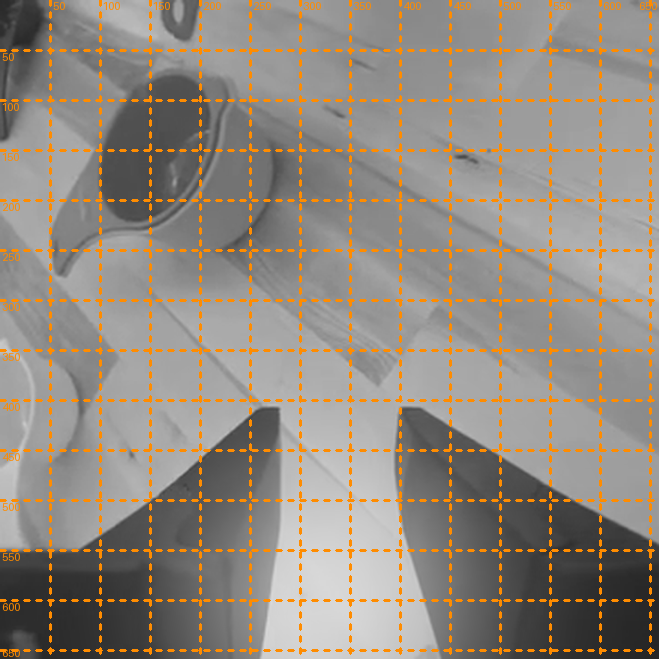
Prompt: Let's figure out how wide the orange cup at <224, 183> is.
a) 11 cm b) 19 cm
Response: a)

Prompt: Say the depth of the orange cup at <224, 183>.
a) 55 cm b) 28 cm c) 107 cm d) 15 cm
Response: b)

